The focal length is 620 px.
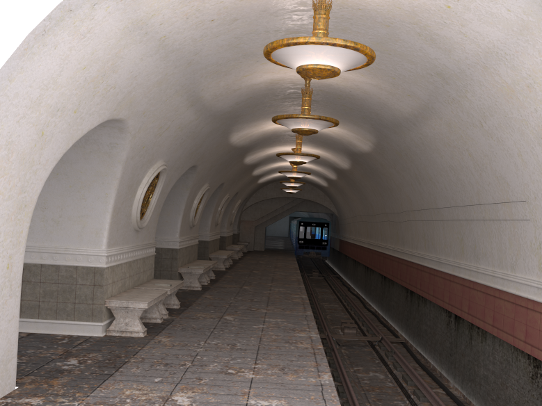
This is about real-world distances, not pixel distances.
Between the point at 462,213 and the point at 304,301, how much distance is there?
4749 mm

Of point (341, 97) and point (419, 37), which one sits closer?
point (419, 37)

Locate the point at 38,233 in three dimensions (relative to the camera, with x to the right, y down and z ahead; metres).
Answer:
(-3.26, 0.44, 8.78)

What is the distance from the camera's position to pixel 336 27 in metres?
7.10

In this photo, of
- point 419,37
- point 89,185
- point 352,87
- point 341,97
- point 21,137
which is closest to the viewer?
point 21,137

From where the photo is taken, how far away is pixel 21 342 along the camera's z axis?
8062 millimetres

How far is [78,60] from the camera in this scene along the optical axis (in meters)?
5.36

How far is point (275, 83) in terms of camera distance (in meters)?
9.90

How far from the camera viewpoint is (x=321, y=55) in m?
5.27

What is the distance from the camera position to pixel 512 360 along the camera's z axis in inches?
323

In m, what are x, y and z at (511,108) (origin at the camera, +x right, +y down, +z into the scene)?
(2.57, -1.01, 6.54)

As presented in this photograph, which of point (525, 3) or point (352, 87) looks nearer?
point (525, 3)

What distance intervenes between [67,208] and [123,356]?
7.86 feet

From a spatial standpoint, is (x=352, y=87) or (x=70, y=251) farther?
(x=352, y=87)

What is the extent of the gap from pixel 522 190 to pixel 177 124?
16.6ft

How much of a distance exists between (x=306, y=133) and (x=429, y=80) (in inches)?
81.9

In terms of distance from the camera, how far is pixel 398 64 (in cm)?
779

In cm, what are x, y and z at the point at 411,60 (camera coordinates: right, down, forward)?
(169, -171, 741)

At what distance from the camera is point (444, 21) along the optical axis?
5949 millimetres

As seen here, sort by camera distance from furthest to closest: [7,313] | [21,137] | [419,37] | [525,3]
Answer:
[419,37] > [7,313] > [21,137] > [525,3]

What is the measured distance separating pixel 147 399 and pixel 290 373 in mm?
1881

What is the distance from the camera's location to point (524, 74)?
228 inches

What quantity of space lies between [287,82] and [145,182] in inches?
109
